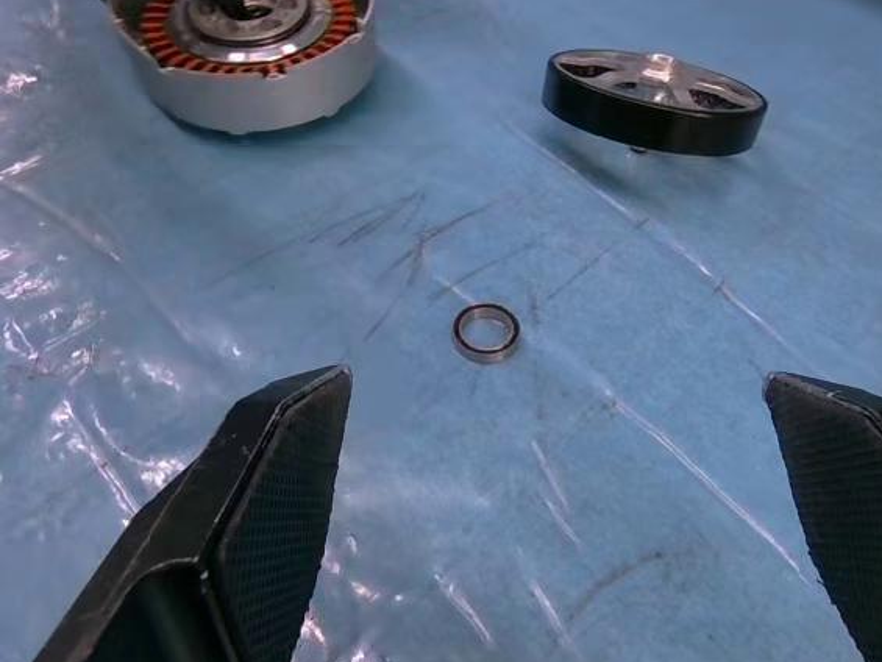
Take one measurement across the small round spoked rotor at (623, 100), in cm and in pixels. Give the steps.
True span ~ 8.0 cm
Opposite edges: (542, 93), (766, 113)
Span in the image = sqrt((766 - 542)**2 + (113 - 93)**2) = 225 px
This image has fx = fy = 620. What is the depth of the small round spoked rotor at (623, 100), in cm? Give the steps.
Distance = focal length * true span / span in the image = 620 * 8.0 / 225 = 22.0 cm
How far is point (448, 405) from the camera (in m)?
0.17
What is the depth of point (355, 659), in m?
0.13
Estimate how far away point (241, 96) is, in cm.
21.4
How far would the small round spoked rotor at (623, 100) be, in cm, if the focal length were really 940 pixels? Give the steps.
Distance = focal length * true span / span in the image = 940 * 8.0 / 225 = 33.4 cm
